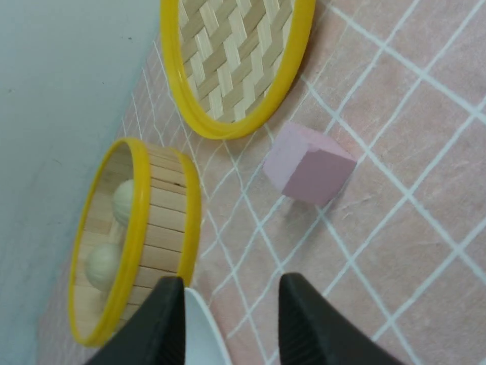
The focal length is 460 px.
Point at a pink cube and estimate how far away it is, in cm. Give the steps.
Location: (310, 165)
Opposite edges: (271, 148), (343, 183)
Size in the image = sqrt((343 - 271)^2 + (183 - 148)^2) = 80 px
True size ≈ 4.7 cm
Distance = focal length * true size / size in the image = 460 * 4.7 / 80 = 27.0 cm
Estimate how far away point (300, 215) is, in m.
0.300
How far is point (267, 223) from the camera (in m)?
0.331
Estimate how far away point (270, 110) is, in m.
0.352
